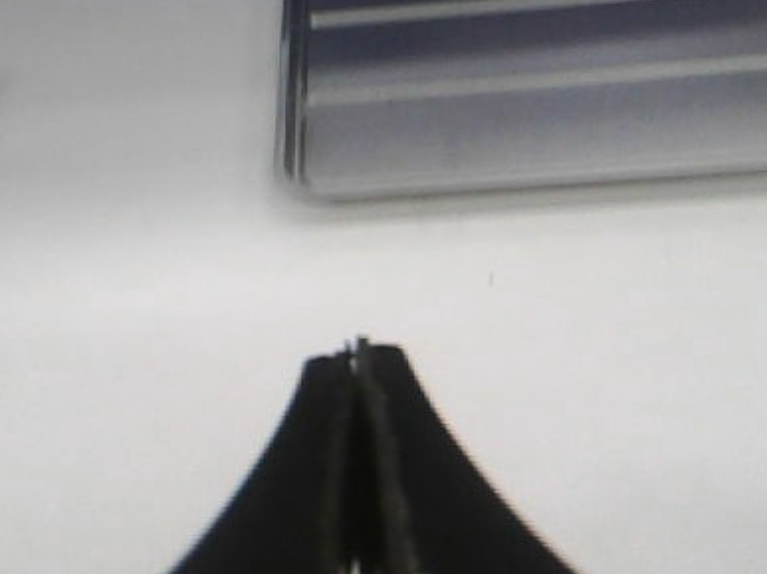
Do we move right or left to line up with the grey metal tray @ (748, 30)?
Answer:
right
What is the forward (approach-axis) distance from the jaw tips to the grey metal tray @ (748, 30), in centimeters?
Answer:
26.1
